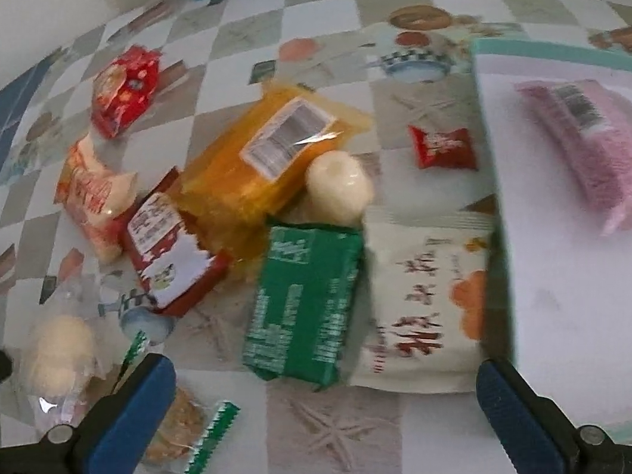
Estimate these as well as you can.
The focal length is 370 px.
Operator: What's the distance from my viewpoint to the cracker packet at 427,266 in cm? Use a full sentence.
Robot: From the viewpoint of this photo, the cracker packet at 427,266 is 16.2 cm away.
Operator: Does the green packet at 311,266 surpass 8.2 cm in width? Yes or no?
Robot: no
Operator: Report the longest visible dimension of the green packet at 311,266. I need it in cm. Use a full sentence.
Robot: Taking its longest dimension, the green packet at 311,266 measures about 7.0 cm.
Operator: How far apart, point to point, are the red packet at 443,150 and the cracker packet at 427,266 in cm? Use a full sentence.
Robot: The distance of the red packet at 443,150 from the cracker packet at 427,266 is about 6.7 cm.
